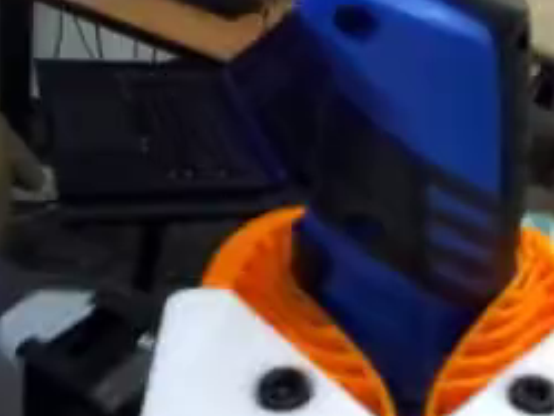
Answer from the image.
Prompt: which is deeper the point at (21, 125) or the point at (450, 27)
Answer in a sentence.
Response: Of the pair the point at (21, 125) and the point at (450, 27), the one farther out is the point at (21, 125).

Prompt: So how far away from us is the point at (430, 239) in this picture? Tell me briefly.
Response: The scene depth at the point at (430, 239) is 16.4 centimeters.

Prompt: Tell me the distance from the viewpoint to the point at (466, 187). Tell me briefly.
Response: The point at (466, 187) sits 16.1 centimeters from the camera.

Prompt: Given 7 centimeters, is the point at (490, 112) nearer the camera than that? Write 1 for yes and 0 for no.
Response: 0

Prompt: I'm trying to figure out how much farther back the point at (123, 21) is than the point at (510, 163). Any idea? Answer in a sentence.
Response: From the viewpoint, the point at (123, 21) is farther than the point at (510, 163) by approximately 147.5 centimeters.

Prompt: How far apart, point to point, are the point at (490, 112) and the point at (21, 125)? Answer in a sentence.
Response: A straight line from the point at (490, 112) to the point at (21, 125) would be 256.5 centimeters long.

Prompt: How far is the point at (430, 239) to the point at (123, 21)? Answer in a sentence.
Response: The point at (430, 239) and the point at (123, 21) are 155.3 centimeters apart.

Prompt: Tell me the distance between the point at (450, 27) and the point at (466, 187). Answer in a sentence.
Response: Measured point to point, the point at (450, 27) and the point at (466, 187) are 3.3 centimeters apart.

